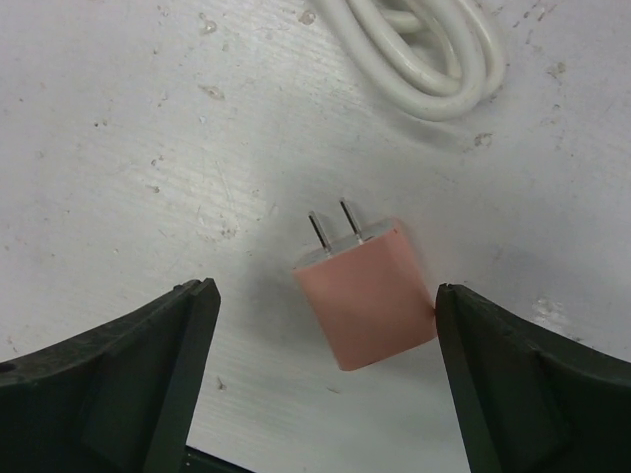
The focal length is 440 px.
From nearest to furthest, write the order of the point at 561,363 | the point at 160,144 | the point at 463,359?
1. the point at 561,363
2. the point at 463,359
3. the point at 160,144

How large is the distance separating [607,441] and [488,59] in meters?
0.111

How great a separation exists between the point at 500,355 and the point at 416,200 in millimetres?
84

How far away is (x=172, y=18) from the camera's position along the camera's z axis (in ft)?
0.536

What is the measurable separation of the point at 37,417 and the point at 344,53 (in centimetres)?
14.2

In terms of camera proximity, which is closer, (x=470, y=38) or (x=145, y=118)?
(x=470, y=38)

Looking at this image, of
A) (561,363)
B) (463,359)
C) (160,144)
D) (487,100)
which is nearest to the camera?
(561,363)

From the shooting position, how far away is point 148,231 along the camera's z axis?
18.3cm

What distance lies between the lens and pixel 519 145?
6.16 inches

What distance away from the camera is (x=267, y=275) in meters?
0.181

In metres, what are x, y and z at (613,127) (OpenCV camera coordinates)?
(0.108, -0.039, 0.151)

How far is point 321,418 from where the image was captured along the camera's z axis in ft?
0.630

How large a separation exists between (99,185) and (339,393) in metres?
0.134

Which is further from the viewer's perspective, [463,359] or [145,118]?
[145,118]

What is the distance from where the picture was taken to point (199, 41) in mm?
164

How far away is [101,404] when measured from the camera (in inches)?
3.17

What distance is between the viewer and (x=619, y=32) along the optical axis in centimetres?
14.4

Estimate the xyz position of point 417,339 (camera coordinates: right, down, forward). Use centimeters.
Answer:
(3.6, 3.6, 15.2)

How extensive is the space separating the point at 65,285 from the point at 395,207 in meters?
0.147

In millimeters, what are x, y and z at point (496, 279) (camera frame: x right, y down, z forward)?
(72, 17, 168)

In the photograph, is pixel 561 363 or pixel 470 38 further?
pixel 470 38

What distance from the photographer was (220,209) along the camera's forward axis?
0.581 feet

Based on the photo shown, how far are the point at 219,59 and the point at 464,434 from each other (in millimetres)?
152
